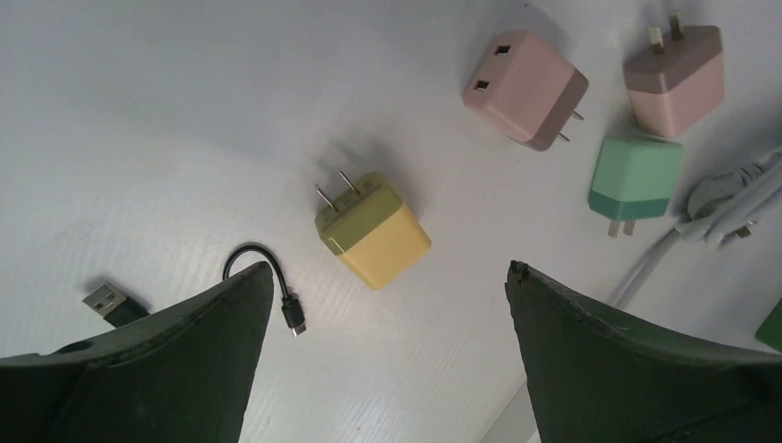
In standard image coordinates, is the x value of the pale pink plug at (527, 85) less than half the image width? No.
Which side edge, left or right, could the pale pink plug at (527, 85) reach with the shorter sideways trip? Right.
